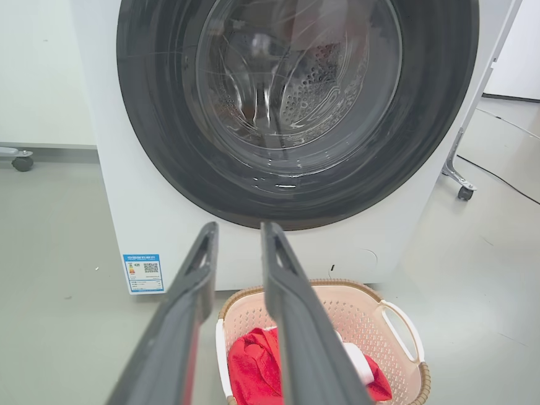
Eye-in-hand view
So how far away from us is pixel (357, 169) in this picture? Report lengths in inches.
Its depth is about 20.6 in.
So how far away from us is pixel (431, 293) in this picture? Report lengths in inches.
Its depth is about 30.8 in.
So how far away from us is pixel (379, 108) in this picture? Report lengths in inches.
Its depth is about 19.6 in.
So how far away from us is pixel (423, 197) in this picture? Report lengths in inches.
Its depth is about 23.9 in.
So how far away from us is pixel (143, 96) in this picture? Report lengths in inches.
Its depth is about 15.1 in.
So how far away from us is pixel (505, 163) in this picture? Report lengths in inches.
Its depth is about 67.7 in.
